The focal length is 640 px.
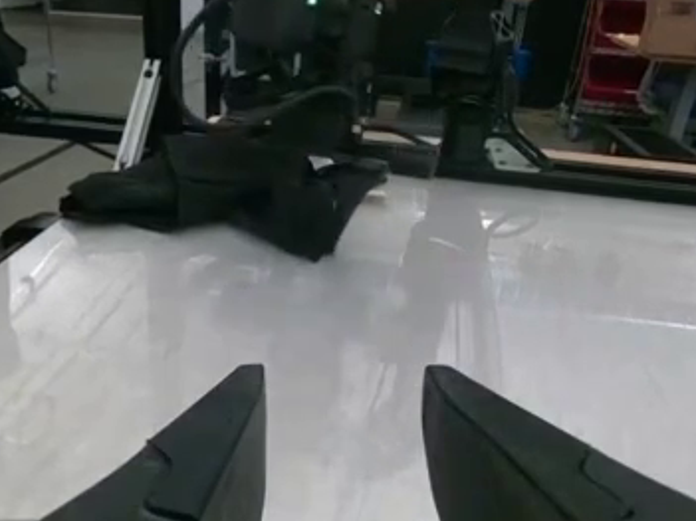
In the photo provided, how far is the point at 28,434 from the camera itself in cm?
32.9

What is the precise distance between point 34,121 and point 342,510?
68.3 centimetres

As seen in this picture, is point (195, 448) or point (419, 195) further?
point (419, 195)

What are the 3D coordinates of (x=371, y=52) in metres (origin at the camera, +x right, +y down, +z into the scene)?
(0.017, -0.164, 0.520)

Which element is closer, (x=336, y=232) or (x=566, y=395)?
(x=566, y=395)

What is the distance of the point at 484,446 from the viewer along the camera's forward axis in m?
0.082

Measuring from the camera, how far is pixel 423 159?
769 millimetres

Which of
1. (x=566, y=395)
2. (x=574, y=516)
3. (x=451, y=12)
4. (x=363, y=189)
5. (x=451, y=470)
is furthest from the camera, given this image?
(x=451, y=12)

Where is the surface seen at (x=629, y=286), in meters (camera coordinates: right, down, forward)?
(0.234, 0.022, 0.567)

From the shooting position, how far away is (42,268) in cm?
49.0

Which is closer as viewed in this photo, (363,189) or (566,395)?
(566,395)

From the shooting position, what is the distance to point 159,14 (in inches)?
28.27

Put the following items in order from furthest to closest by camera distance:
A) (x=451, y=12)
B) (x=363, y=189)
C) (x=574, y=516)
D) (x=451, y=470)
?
1. (x=451, y=12)
2. (x=363, y=189)
3. (x=451, y=470)
4. (x=574, y=516)

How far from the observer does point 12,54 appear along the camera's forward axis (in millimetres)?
752

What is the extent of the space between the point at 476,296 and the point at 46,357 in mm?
324

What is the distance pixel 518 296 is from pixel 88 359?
0.332m

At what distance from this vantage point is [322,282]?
525 mm

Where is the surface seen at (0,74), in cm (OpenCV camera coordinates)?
(-41.8, -22.5, 74.8)

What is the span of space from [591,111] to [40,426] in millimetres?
3679

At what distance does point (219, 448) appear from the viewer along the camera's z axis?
7.2 centimetres

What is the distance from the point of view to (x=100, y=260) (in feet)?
1.703

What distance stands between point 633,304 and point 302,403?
0.303 meters

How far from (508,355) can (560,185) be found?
0.381 meters
